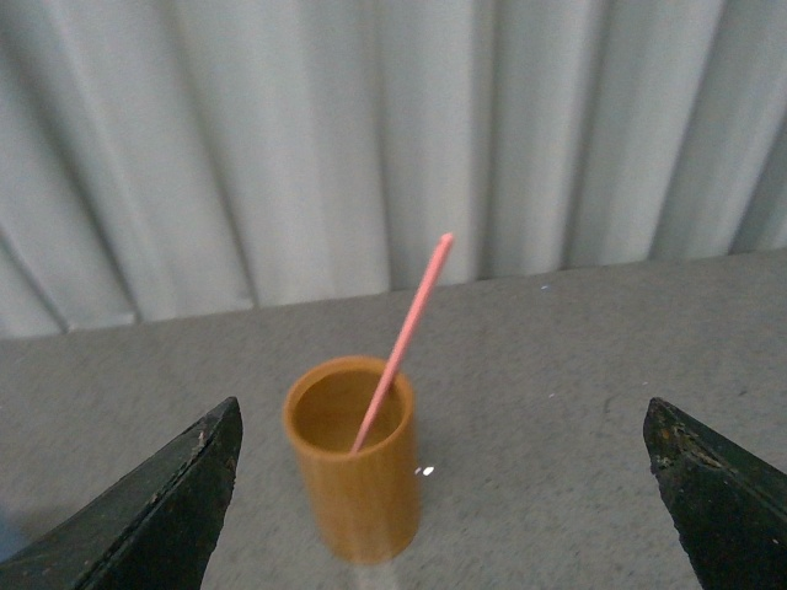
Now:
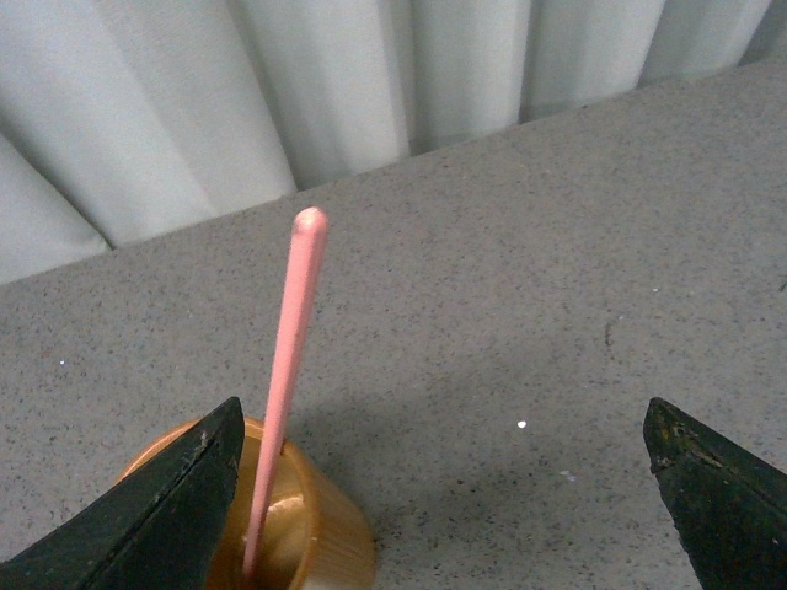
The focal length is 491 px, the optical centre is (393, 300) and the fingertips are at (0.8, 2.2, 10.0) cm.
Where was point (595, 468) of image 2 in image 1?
[588, 487]
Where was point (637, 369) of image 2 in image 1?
[626, 429]
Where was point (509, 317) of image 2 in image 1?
[535, 386]
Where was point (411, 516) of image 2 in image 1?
[449, 496]
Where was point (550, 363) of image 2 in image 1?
[561, 417]
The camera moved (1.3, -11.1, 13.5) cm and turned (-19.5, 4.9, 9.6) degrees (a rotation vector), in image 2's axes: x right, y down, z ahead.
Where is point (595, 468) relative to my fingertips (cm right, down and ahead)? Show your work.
Match in image 1: (588, 487)
Lens distortion: small
With the camera's turn undone = (588, 487) rotated by (19.5, -4.9, -9.6) degrees = (544, 281)
Disparity in y = 281 − 468 = -187 px
Pixels from centre = 281 − 300 = -19 px
Depth = (focal length × move down − pixels from centre × move ahead) ÷ disparity = (491 × (-11.1) − (-19) × 13.5) ÷ (-187) = (-5450.1 − (-256.5)) ÷ (-187) = -5193.6 ÷ (-187) = 27.8 cm
Right of the camera = (x − centre x) × depth ÷ focal length = (595 − 393) × 27.8 ÷ 491 = 11.4 cm
Down from the camera = (y − centre y) × depth ÷ focal length = (468 − 300) × 27.8 ÷ 491 = 9.5 cm
Offset = (right, down, depth) − fingertips = (11.4, 9.5, 27.8) − (0.8, 2.2, 10.0) = (10.6, 7.3, 17.8) cm
Between the fingers? no
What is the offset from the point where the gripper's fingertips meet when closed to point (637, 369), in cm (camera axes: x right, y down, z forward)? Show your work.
Match in image 1: (626, 429)
Lens distortion: small
With the camera's turn undone = (626, 429) rotated by (19.5, -4.9, -9.6) degrees = (576, 223)
Disparity in y = 223 − 369 = -146 px
Pixels from centre = 223 − 300 = -77 px
Depth = (focal length × move down − pixels from centre × move ahead) ÷ disparity = (491 × (-11.1) − (-77) × 13.5) ÷ (-146) = (-5450.1 − (-1039.5)) ÷ (-146) = -4410.6 ÷ (-146) = 30.2 cm
Right of the camera = (x − centre x) × depth ÷ focal length = (637 − 393) × 30.2 ÷ 491 = 15.0 cm
Down from the camera = (y − centre y) × depth ÷ focal length = (369 − 300) × 30.2 ÷ 491 = 4.2 cm
Offset = (right, down, depth) − fingertips = (15.0, 4.2, 30.2) − (0.8, 2.2, 10.0) = (14.2, 2.0, 20.2) cm
Between the fingers? no
